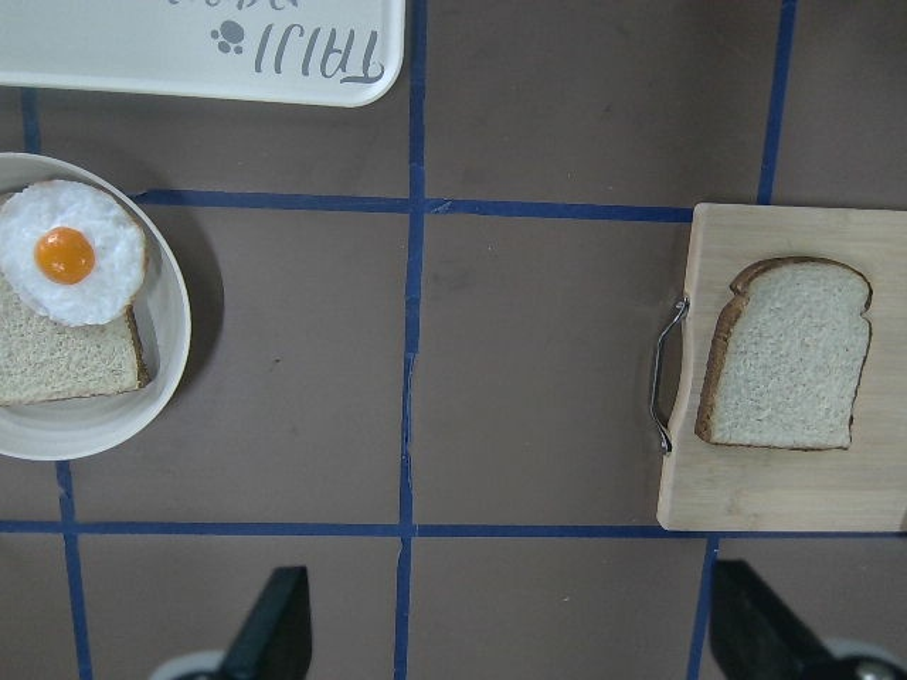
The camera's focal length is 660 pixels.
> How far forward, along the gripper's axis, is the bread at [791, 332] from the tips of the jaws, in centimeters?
29 cm
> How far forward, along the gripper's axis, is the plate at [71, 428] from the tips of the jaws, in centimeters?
28 cm
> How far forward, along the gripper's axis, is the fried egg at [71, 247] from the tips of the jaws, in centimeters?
25 cm
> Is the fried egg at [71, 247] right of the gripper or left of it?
Left
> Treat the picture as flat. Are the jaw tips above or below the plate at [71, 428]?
Below
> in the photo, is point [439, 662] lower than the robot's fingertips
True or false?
True
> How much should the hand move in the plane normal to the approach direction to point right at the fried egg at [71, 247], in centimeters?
Left by 25 cm; up by 9 cm
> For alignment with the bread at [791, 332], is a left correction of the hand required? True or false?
False
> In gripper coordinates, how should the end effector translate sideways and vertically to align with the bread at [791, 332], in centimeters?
Right by 21 cm; up by 3 cm
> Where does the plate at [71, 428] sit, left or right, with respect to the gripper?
Left
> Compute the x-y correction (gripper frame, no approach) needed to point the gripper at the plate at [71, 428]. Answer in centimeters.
Left by 27 cm; down by 3 cm
